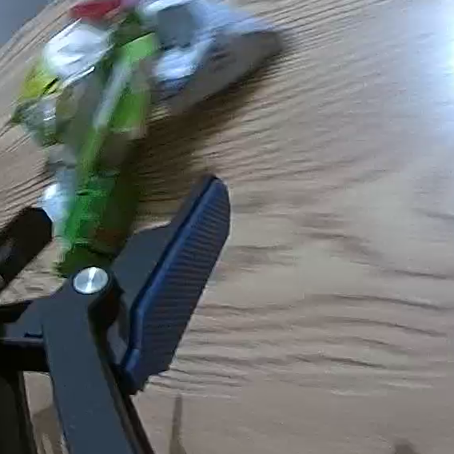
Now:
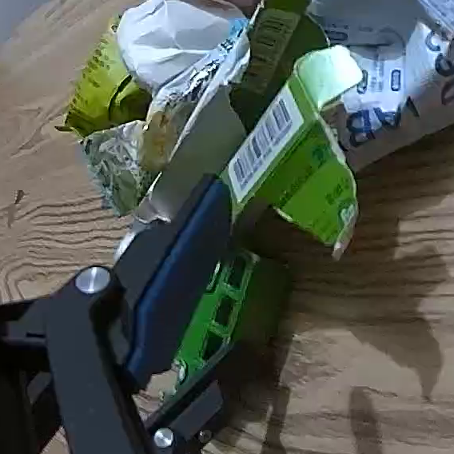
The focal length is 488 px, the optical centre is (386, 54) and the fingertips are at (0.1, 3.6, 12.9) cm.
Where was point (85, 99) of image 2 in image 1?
[25, 94]
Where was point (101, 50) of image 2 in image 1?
[36, 67]
